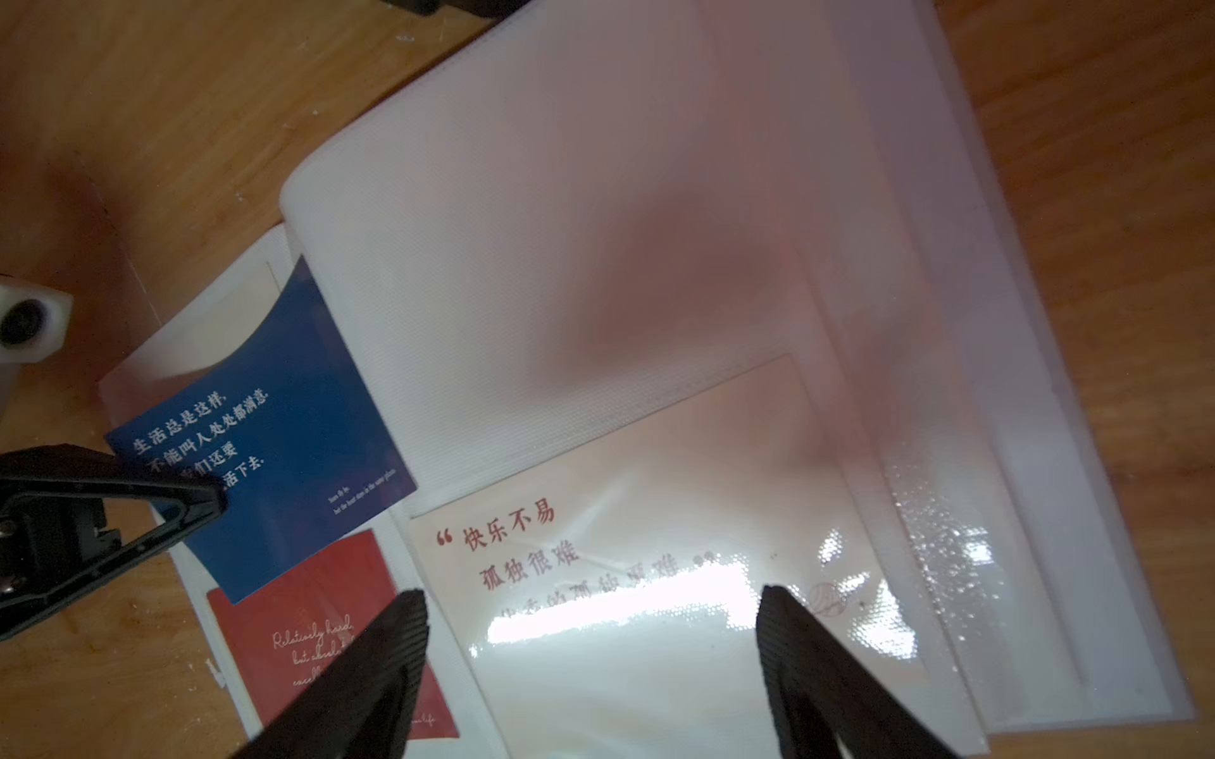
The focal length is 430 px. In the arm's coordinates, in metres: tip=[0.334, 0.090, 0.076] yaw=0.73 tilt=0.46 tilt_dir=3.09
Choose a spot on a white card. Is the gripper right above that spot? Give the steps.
White card: pixel (624, 487)
Where the gripper would land: (648, 513)
Offset right in the image ≈ -0.008 m
Offset up in the image ≈ 0.007 m
Image right, in the arm's axes = (cos(yaw), sin(yaw)) = (cos(0.73), sin(0.73)) = (0.745, 0.667)
Image up, in the arm's axes = (-sin(yaw), cos(yaw)) = (-0.667, 0.745)
Move = offset right × image right + offset up × image up = -0.008 × (0.745, 0.667) + 0.007 × (-0.667, 0.745) = (-0.011, 0.000) m
New position = tip + move = (0.334, 0.090) + (-0.011, 0.000) = (0.323, 0.090) m
Length of the move = √((-0.011)² + 0.000²) = 0.011 m
Lined up (within 0.02 m)? 0.011 < 0.02, so yes
